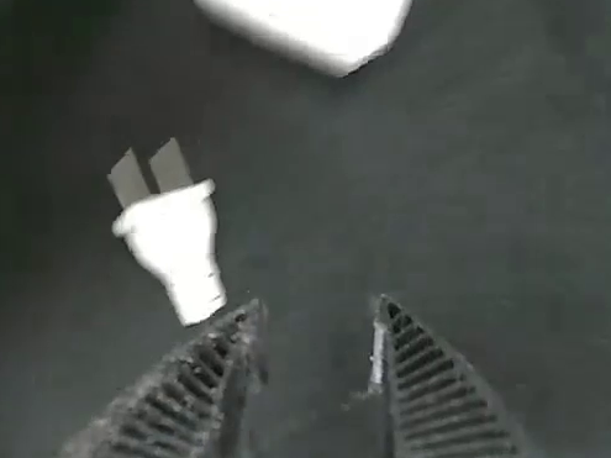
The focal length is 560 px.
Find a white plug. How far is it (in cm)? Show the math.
Position in the image: (167, 229)
Opposite edges: (159, 193), (196, 323)
Apparent size = sqrt((196 - 159)^2 + (323 - 193)^2) = 135 px
Physical size: about 4.2 cm
Distance from the camera = focal length * physical size / apparent size = 560 * 4.2 / 135 = 17.4 cm
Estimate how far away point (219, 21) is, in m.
0.17
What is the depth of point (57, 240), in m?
0.17
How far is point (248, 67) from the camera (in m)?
0.17
